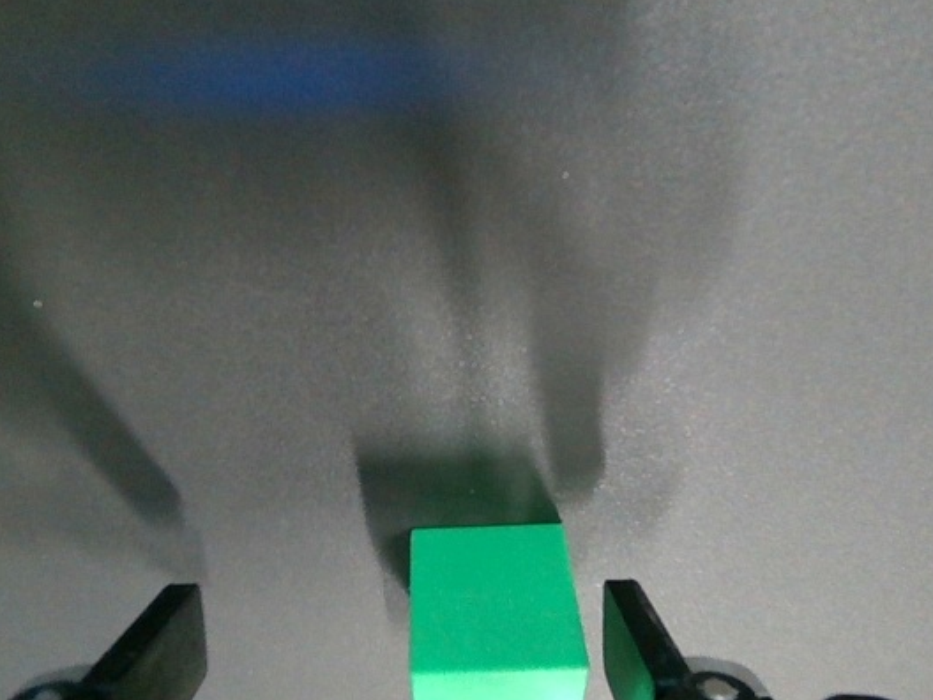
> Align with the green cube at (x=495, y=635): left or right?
right
